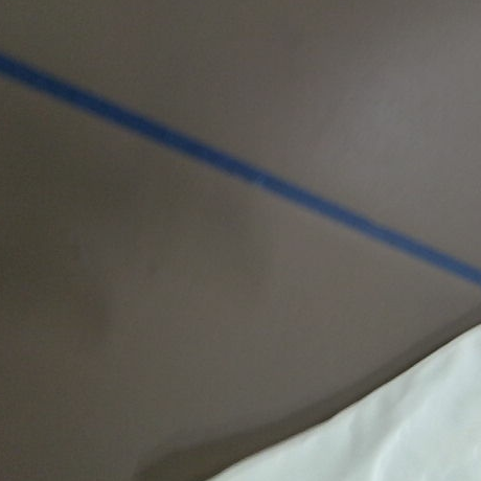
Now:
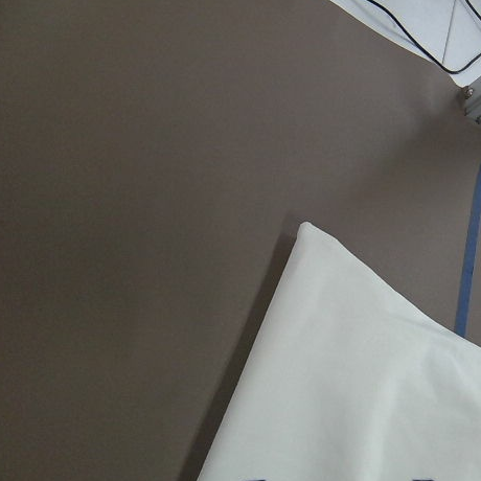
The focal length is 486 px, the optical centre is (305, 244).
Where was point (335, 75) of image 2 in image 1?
out of view
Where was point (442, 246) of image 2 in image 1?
out of view
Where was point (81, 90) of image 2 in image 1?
out of view
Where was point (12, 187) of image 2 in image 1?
out of view
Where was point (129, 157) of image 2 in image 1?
out of view
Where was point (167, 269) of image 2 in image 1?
out of view
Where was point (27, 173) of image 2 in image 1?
out of view
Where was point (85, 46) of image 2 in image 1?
out of view
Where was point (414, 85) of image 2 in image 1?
out of view
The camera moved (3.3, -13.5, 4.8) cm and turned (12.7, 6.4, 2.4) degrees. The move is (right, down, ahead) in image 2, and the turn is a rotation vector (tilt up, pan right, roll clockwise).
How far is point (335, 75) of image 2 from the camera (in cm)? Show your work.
In image 1: out of view, so can't triangulate
Depth ≈ 36.4 cm
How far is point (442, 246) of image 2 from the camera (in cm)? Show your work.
In image 1: out of view, so can't triangulate
Depth ≈ 36.1 cm
